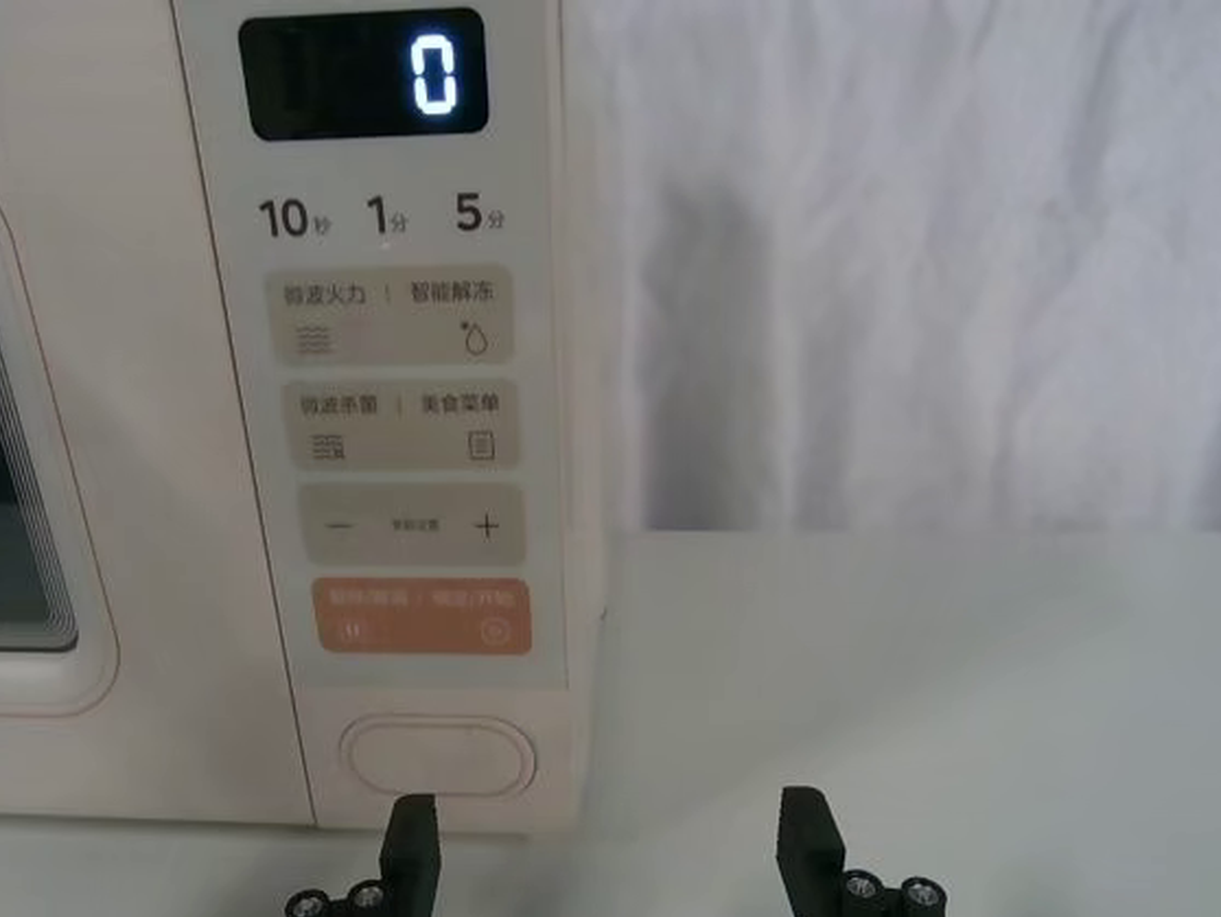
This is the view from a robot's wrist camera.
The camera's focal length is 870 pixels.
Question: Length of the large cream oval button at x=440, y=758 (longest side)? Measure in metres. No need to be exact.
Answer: It's about 0.06 metres long.

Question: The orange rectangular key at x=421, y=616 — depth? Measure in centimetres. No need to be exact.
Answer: 23 centimetres or so.

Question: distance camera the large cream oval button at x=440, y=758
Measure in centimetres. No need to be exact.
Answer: 25 centimetres, roughly.

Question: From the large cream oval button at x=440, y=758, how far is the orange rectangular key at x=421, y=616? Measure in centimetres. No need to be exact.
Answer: Best guess: 5 centimetres.

